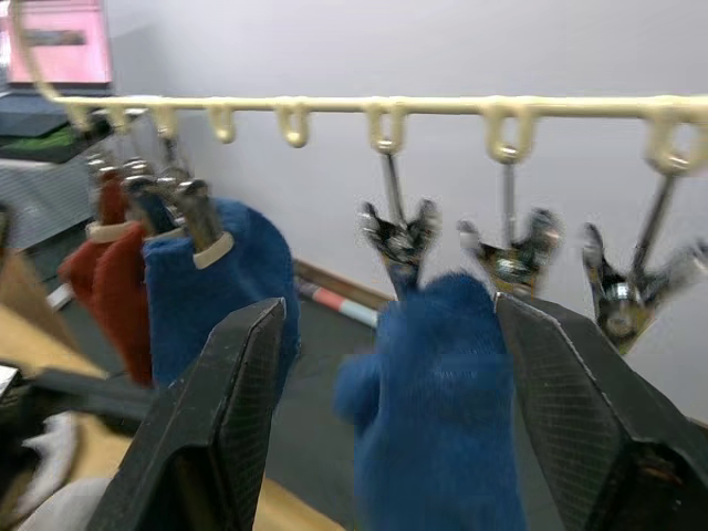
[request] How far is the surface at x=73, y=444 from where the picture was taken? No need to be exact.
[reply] 14 in
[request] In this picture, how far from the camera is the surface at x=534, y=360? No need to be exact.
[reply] 3 in
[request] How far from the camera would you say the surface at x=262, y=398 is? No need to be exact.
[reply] 3 in
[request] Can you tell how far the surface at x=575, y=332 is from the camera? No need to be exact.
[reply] 3 in
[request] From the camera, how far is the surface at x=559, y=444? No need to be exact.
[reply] 3 in
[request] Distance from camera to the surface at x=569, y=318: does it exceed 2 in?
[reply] yes
